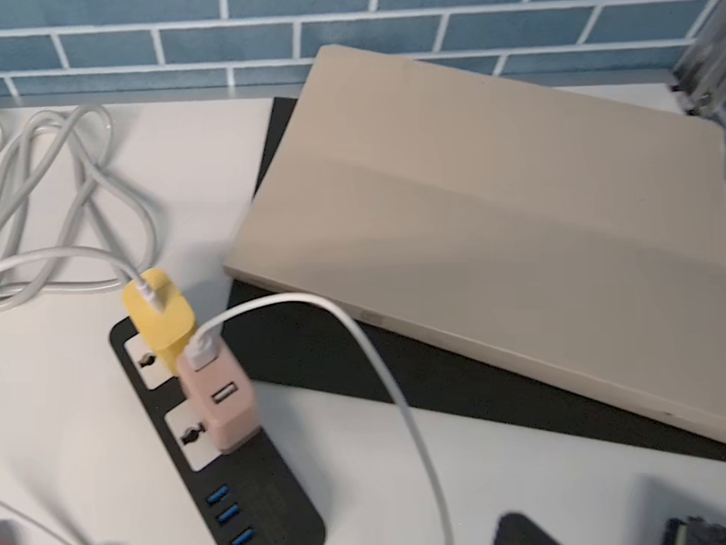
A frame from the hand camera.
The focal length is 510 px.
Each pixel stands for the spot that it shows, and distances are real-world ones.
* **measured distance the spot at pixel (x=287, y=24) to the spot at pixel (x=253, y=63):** 5 cm
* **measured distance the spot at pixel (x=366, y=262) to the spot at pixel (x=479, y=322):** 7 cm
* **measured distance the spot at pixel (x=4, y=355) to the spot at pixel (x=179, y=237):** 14 cm
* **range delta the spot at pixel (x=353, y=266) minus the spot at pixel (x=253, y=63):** -11 cm
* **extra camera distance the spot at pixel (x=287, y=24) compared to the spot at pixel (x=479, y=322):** 9 cm
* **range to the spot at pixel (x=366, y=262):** 34 cm
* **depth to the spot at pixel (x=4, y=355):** 29 cm
